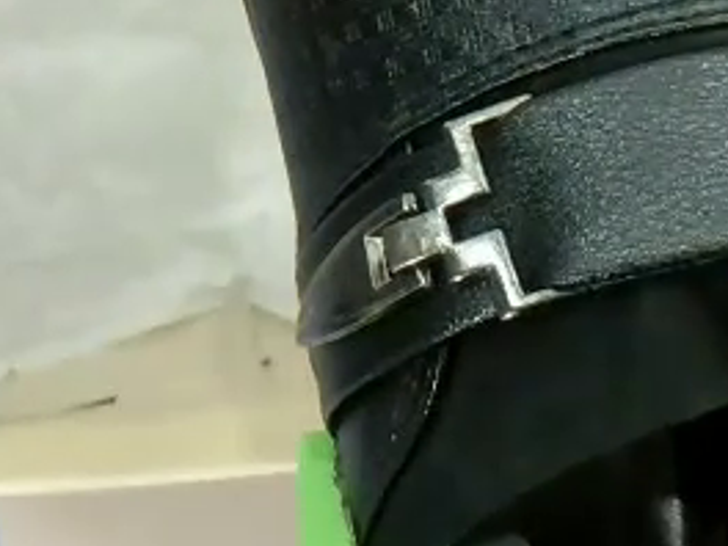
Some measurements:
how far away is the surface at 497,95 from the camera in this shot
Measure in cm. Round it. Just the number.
10

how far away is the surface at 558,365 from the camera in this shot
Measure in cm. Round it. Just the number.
10

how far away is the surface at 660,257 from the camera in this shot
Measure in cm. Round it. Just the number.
9

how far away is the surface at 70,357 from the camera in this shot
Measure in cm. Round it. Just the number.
32

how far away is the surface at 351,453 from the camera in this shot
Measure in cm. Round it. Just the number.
12

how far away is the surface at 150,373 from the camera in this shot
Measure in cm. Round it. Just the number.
32

